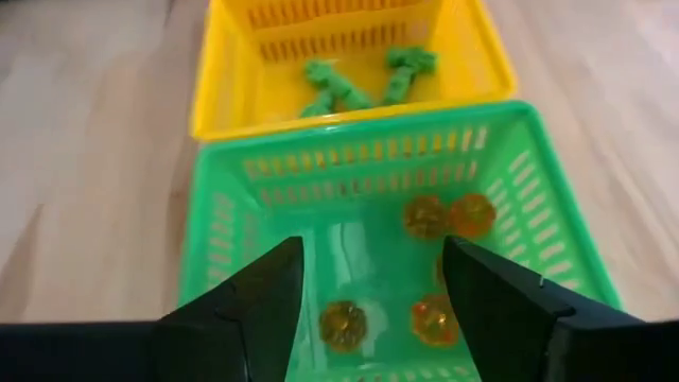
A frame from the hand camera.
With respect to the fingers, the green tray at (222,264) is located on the left.
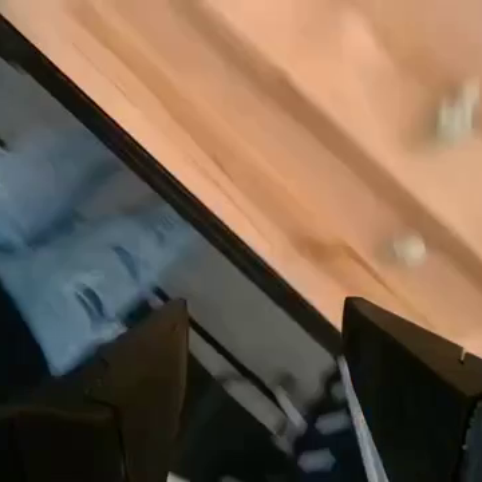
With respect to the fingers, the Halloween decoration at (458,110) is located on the right.
